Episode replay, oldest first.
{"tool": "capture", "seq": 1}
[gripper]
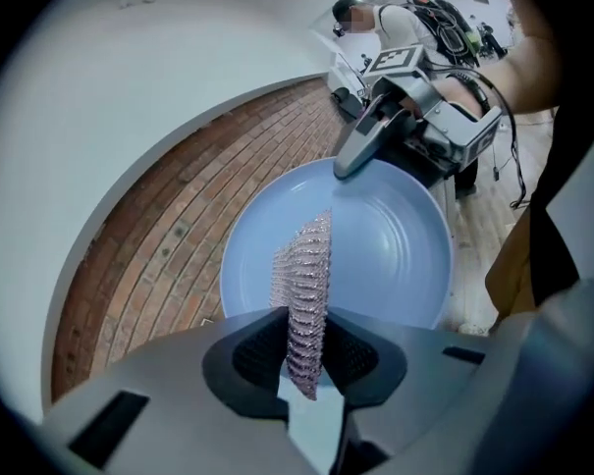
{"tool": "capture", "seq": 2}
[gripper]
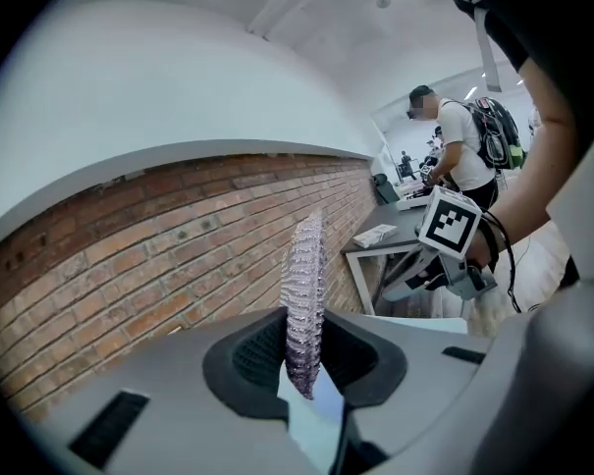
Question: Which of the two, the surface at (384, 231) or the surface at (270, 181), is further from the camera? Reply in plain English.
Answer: Of the two, the surface at (384, 231) and the surface at (270, 181), the farther is the surface at (384, 231).

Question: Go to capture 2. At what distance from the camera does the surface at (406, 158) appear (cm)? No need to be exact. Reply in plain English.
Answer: From the lens, the surface at (406, 158) is about 344 centimetres away.

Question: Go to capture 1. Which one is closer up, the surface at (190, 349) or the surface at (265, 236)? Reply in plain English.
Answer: Of the two, the surface at (190, 349) and the surface at (265, 236), the one nearest the camera is the surface at (190, 349).

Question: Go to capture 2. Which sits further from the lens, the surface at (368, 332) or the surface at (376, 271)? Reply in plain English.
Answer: Seen from the camera, of the surface at (376, 271) and the surface at (368, 332) the further one is the surface at (376, 271).

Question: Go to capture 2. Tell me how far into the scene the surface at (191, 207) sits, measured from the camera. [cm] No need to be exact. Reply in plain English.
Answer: The scene depth at the surface at (191, 207) is 43 centimetres.

